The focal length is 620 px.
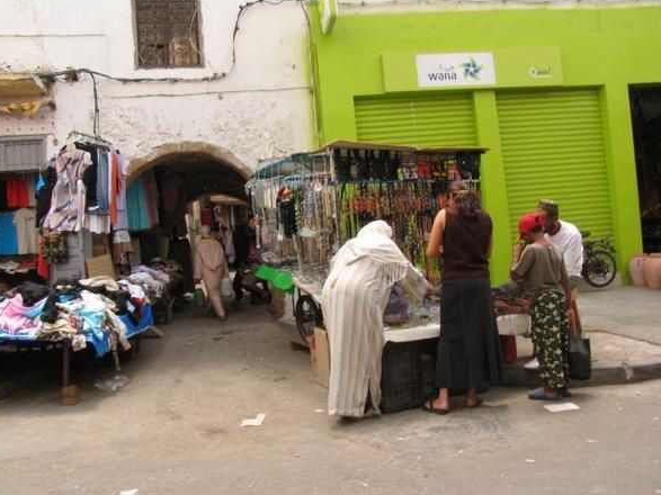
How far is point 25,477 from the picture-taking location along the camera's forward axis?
13.9ft

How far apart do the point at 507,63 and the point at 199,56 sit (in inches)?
195

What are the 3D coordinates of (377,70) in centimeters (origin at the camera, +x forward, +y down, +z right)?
(985, -283, 76)

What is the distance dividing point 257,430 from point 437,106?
6845 millimetres

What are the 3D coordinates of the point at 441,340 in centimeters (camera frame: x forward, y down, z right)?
(497, 75, 90)

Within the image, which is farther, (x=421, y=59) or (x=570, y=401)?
(x=421, y=59)

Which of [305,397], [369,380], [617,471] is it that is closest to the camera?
[617,471]

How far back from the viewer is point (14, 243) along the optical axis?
30.9ft

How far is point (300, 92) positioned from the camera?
9.88m

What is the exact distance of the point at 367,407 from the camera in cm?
502

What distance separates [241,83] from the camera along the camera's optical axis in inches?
383

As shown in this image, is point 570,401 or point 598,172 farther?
point 598,172

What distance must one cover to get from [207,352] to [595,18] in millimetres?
8338

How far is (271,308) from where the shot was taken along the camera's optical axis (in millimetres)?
10984

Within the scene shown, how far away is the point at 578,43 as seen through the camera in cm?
1030

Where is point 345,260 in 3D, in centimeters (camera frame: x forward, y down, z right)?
(504, 11, 12)

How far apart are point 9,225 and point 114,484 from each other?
21.9 ft

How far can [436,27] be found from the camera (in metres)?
10.0

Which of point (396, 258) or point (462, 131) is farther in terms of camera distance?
point (462, 131)

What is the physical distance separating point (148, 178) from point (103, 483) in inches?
297

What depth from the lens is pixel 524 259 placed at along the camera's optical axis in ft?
16.5

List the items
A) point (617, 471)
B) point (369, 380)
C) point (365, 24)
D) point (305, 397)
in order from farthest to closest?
1. point (365, 24)
2. point (305, 397)
3. point (369, 380)
4. point (617, 471)

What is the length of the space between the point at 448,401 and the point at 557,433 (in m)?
0.96
